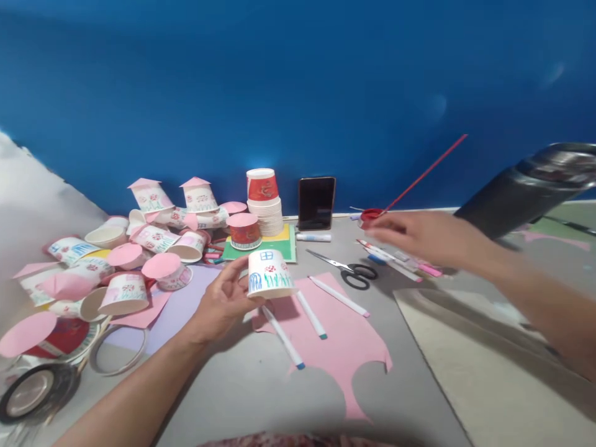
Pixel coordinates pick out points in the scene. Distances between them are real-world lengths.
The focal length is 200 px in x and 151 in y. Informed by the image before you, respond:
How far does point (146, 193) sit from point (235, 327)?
14.02 inches

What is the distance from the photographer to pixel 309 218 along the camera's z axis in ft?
1.80

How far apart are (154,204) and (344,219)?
0.44m

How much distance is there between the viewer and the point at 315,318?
0.32 meters

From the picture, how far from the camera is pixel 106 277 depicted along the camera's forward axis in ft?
0.97

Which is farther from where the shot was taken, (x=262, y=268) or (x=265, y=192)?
(x=265, y=192)

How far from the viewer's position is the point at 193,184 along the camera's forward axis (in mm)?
359

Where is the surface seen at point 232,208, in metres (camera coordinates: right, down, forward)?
(-0.147, -0.044, 0.424)

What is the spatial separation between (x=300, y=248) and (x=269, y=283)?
0.22 m

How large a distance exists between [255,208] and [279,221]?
73 mm

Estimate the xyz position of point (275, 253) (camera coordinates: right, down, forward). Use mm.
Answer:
(-33, 58, 281)

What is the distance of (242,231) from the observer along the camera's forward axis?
383mm

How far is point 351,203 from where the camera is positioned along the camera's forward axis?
56.2cm

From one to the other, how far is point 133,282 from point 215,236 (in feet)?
0.68

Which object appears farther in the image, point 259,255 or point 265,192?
point 265,192

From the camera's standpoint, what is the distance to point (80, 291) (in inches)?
9.91

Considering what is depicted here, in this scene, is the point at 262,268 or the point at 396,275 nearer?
the point at 262,268

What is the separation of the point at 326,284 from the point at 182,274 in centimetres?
27.1

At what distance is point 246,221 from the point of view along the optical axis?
382mm

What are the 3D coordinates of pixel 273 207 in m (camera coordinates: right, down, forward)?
(-0.052, -0.046, 0.416)

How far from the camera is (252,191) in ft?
1.25
